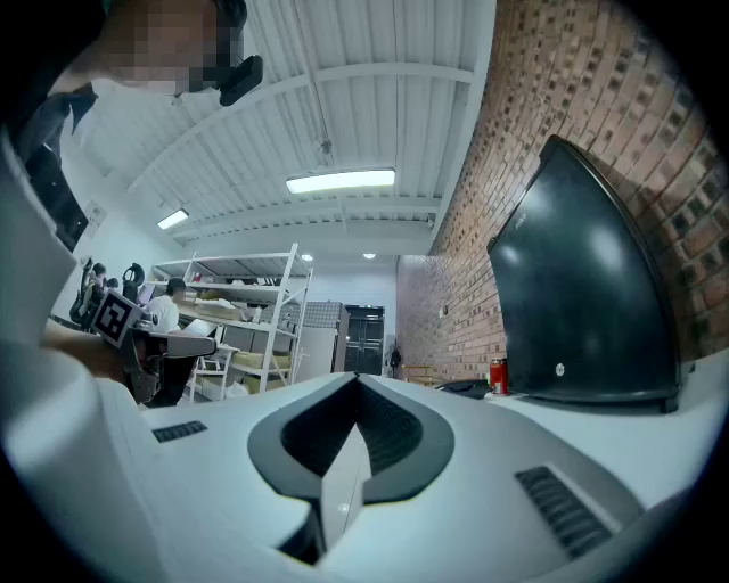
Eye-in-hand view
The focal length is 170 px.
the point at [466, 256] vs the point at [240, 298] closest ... the point at [466, 256]
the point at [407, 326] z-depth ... 4.23 meters
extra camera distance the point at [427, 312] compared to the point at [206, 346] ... 2.36 meters
